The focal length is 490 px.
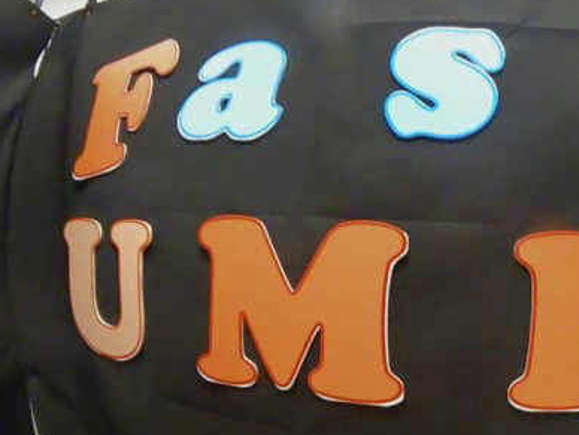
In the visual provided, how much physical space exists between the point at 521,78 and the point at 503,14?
6.73 inches

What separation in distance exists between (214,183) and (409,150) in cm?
35.4

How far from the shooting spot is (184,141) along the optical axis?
0.913 m

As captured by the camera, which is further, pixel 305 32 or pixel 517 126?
pixel 305 32

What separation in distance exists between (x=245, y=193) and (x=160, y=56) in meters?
0.441

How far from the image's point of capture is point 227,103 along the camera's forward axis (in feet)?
2.926

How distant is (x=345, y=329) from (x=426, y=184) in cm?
28.7

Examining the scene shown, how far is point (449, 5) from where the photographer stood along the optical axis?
2.624 ft

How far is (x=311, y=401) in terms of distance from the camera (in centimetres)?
74.0

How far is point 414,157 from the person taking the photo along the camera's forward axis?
74.5 cm

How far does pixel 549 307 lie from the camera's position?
62.3 centimetres

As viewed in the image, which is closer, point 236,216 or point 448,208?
point 448,208

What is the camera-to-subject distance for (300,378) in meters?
0.753

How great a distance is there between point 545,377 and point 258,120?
68.5cm

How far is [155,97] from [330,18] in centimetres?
39.5

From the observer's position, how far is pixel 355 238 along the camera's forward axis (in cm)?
74.9

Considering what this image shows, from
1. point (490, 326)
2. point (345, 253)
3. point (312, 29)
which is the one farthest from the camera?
point (312, 29)

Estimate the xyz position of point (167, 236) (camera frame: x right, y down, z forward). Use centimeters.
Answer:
(-23.4, 3.5, 88.6)

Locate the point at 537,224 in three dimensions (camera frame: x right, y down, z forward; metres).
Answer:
(0.373, 0.010, 0.654)

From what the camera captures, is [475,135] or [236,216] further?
[236,216]

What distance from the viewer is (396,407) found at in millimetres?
685

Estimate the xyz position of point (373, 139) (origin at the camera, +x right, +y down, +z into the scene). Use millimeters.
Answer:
(133, -144, 776)

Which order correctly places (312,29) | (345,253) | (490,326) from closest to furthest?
(490,326) → (345,253) → (312,29)
